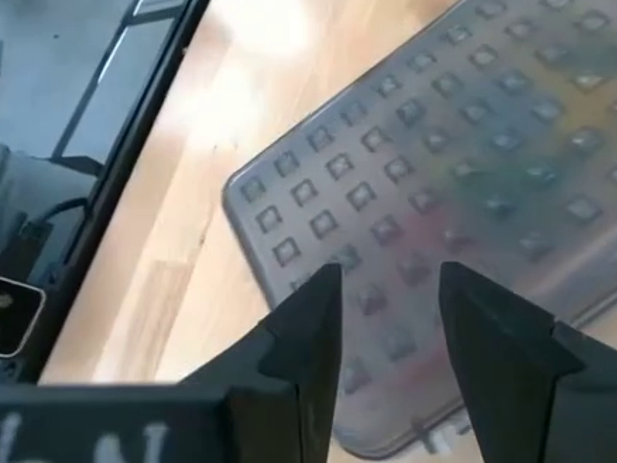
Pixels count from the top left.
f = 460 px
Q1. How far do you have to raise or lower the gripper, in its own frame, to point straight at the lid at (540, 140)? Reply in plain English.
A1. Should be 0.9 inches up.

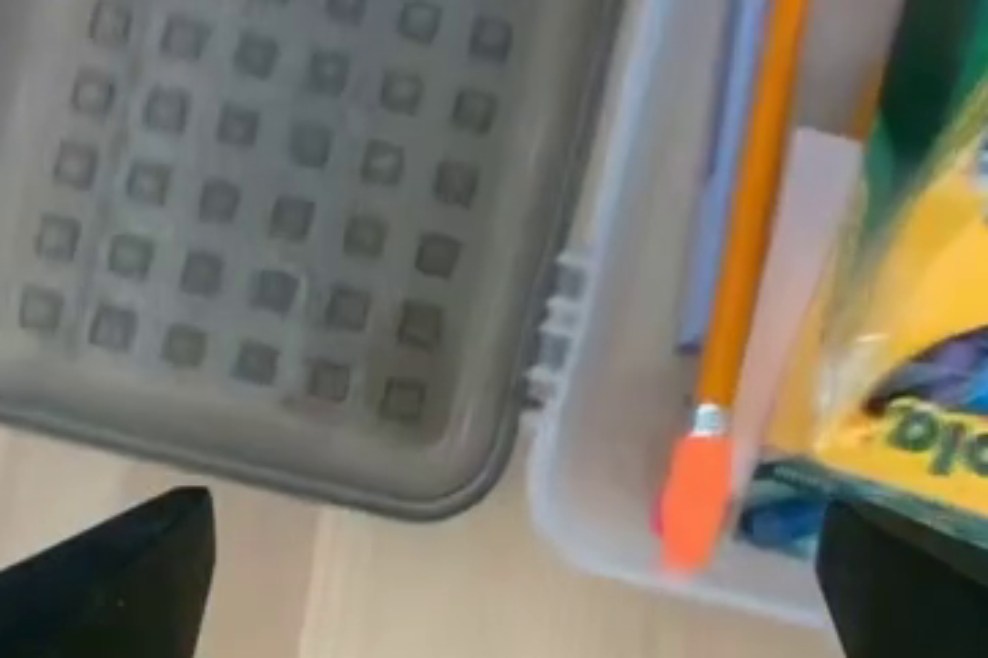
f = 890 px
Q2. How far do you have to raise or lower the gripper, in its own frame, to point straight at the lid at (257, 159)? Reply in plain English.
A2. Should be 1.4 inches up.

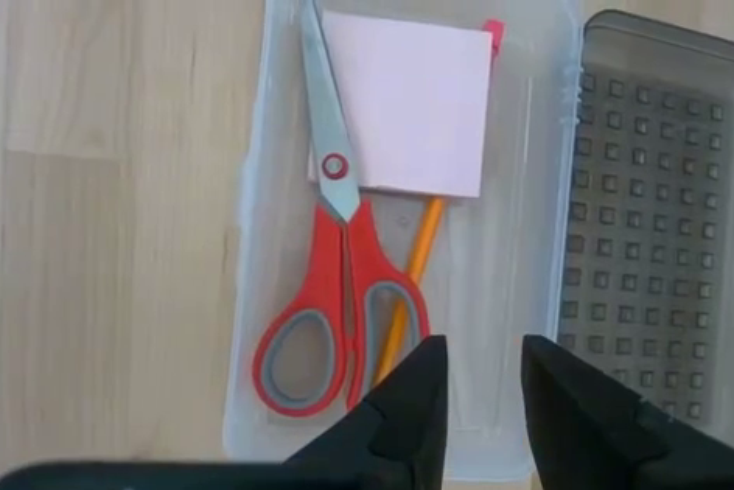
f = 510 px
Q3. How far do you have to raise or lower the gripper, in its own frame, to point straight at the pink eraser at (406, 100)? Reply in plain English.
A3. Should be 2.0 inches up.

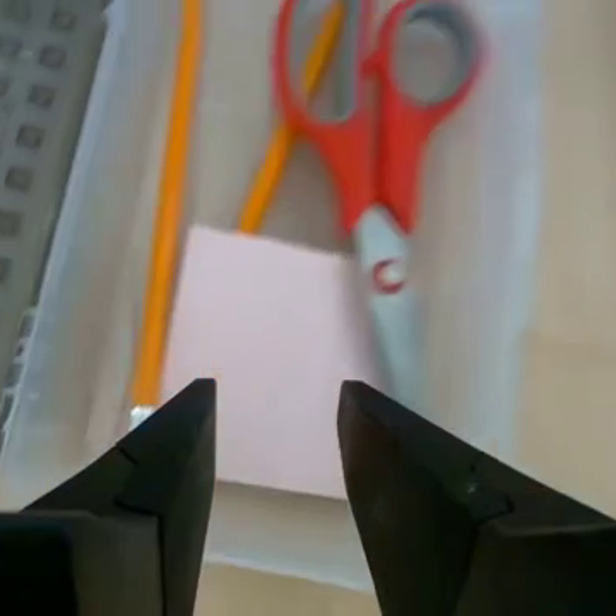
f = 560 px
Q4. How far do you have to raise or lower the gripper, in its own frame, to point straight at the red-handled scissors at (379, 120)? Reply in plain English.
A4. Should be 2.1 inches up.

